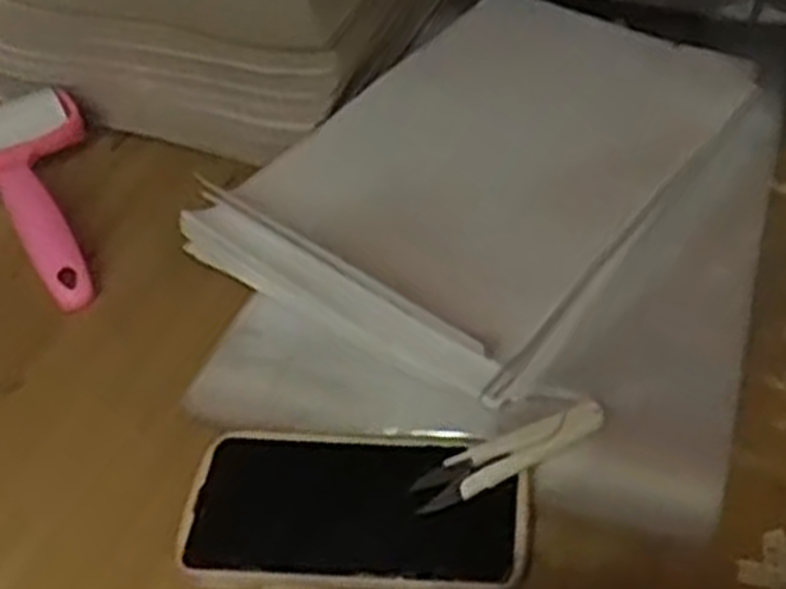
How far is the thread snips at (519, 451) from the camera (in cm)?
51.1
